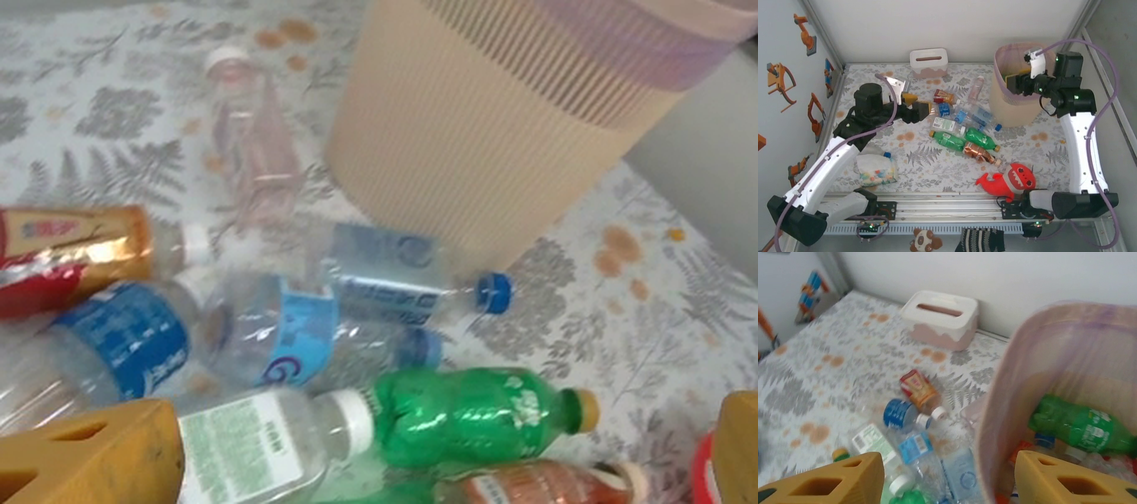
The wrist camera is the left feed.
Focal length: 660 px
the bin @ (x=542, y=101) distance from fingertips = 33.1 cm
the green bottle @ (x=475, y=414) distance from fingertips = 33.2 cm
